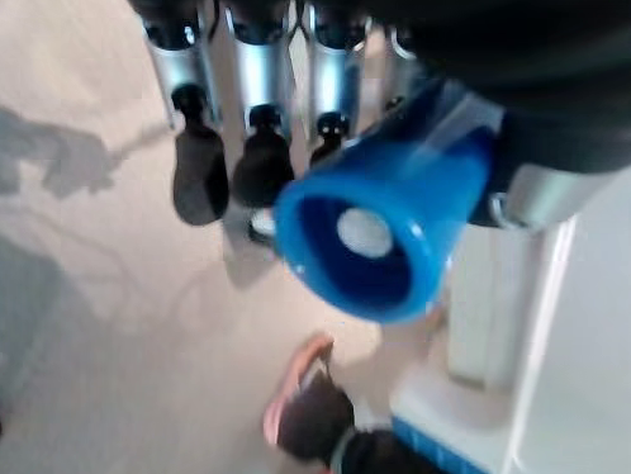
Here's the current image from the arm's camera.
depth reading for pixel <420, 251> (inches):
3.4
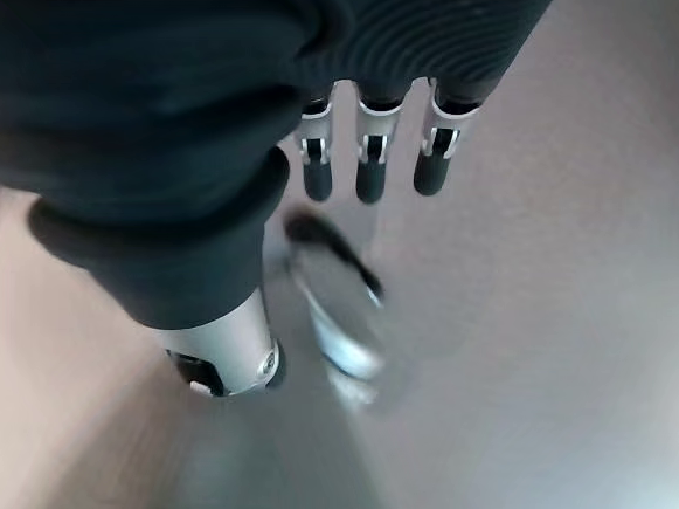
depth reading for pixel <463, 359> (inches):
23.8
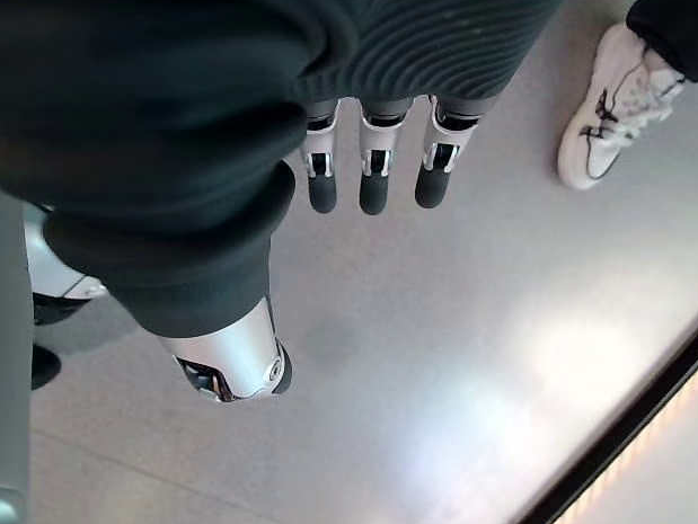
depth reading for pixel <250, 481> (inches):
25.1
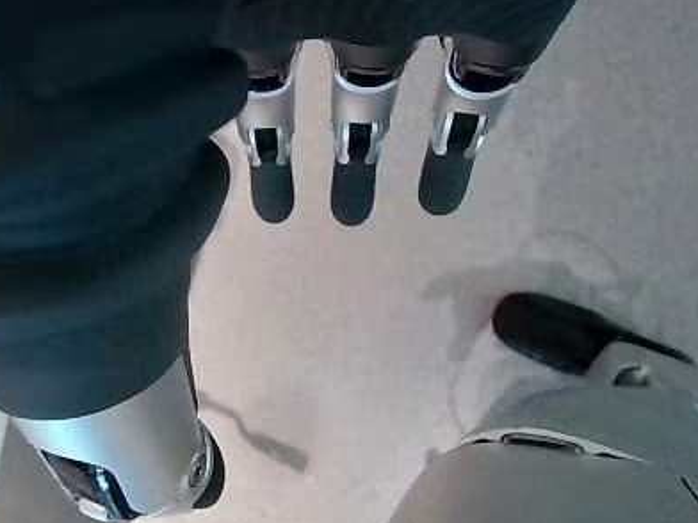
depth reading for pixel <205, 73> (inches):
2.7
